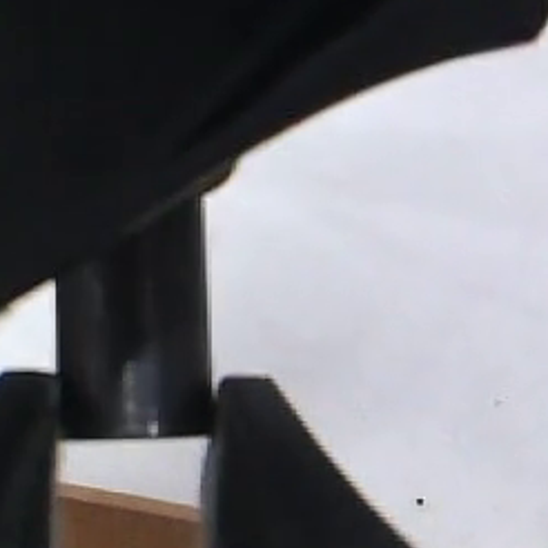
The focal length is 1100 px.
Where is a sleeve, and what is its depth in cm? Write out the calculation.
Pixel: (128, 308)
Edge pixels: (57, 322), (206, 316)
Size in the image = sqrt((206 - 57)^2 + (322 - 316)^2) = 149 px
Physical size: about 1.6 cm
Distance from the camera = focal length * physical size / size in the image = 1100 * 1.6 / 149 = 11.8 cm
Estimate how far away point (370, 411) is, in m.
0.447
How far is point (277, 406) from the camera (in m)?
0.108
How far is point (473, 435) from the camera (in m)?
0.440
